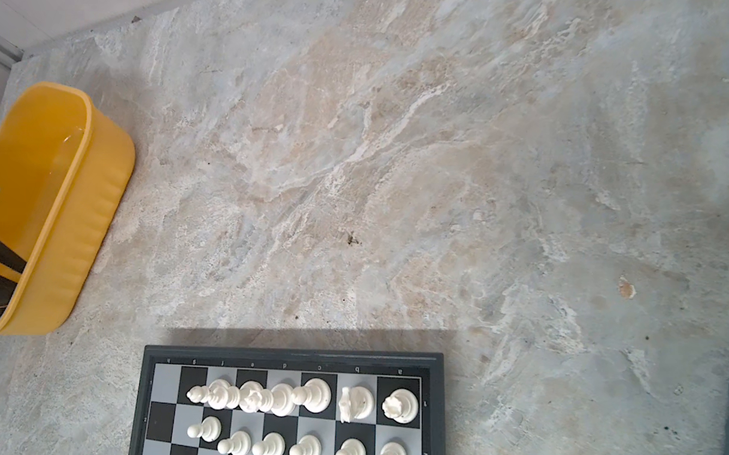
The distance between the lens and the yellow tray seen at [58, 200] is 0.355 m.
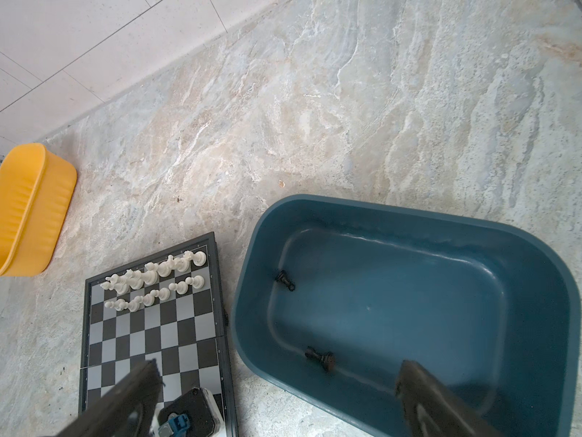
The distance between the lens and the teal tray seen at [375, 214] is 0.234 m.
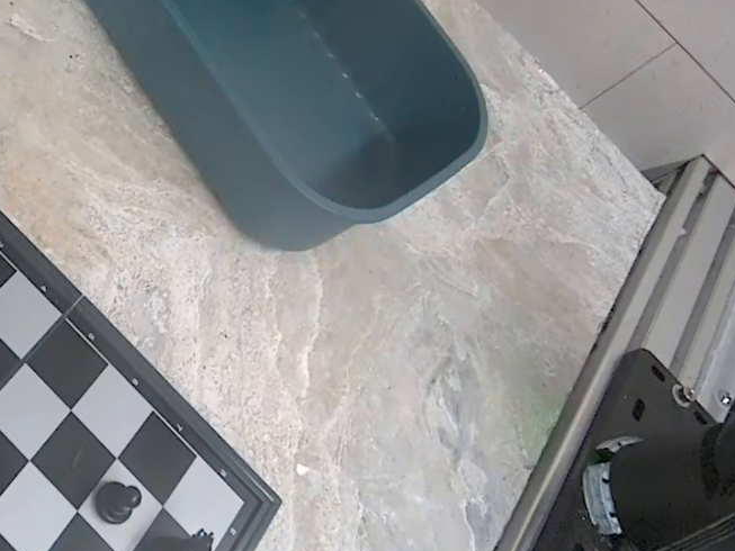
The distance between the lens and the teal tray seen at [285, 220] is 0.399 m.
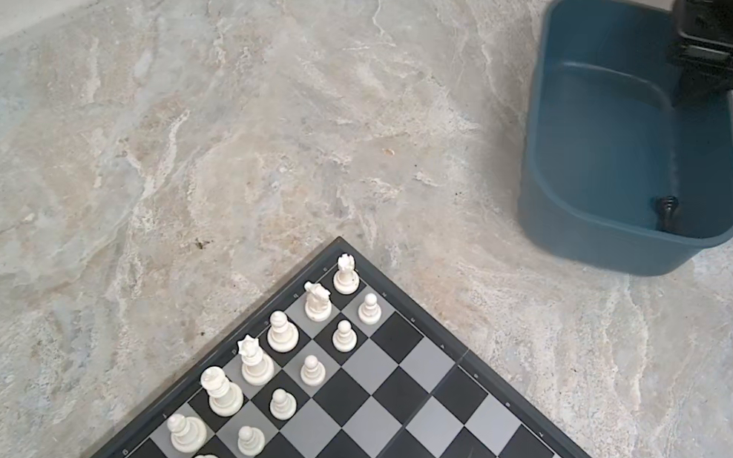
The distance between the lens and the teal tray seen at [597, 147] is 0.468 m.
